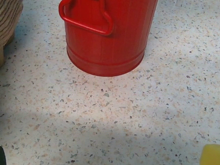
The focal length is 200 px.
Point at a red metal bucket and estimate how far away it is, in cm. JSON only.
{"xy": [110, 13], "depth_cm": 14.6}
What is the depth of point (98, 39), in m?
0.167
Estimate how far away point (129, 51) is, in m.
0.187
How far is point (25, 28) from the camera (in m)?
0.256
